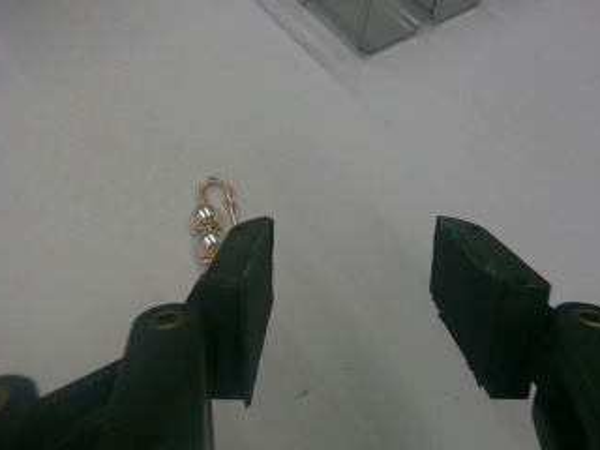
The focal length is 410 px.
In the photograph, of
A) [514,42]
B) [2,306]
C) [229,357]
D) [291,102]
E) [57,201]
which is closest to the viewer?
[229,357]

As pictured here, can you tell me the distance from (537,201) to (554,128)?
0.055 m

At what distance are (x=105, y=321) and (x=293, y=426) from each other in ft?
0.271

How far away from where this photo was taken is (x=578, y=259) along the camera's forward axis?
18.5cm

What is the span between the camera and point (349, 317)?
0.167m

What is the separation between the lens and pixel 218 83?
0.738 ft

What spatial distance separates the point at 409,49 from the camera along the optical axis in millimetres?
247

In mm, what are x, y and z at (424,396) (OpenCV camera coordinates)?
(48, 66, 154)

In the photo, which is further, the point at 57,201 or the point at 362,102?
the point at 362,102

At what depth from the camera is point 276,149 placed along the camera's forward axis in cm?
20.6

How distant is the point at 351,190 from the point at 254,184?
47mm

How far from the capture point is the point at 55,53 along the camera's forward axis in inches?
9.00

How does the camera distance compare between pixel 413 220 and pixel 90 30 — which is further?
pixel 90 30

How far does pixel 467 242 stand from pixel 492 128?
0.163 meters

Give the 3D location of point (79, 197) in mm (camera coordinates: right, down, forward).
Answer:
(-99, -12, 186)

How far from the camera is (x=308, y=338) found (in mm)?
162

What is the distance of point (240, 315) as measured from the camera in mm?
74
